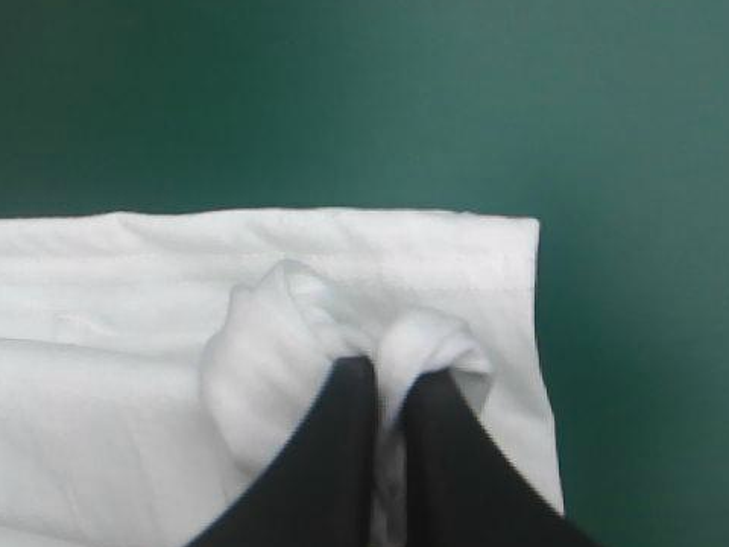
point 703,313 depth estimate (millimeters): 182
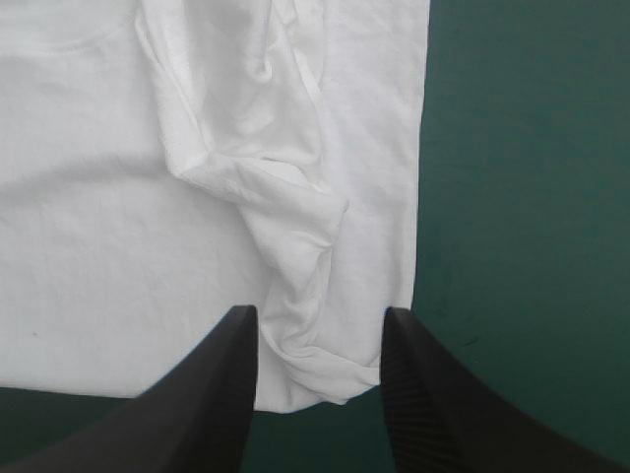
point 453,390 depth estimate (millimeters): 82
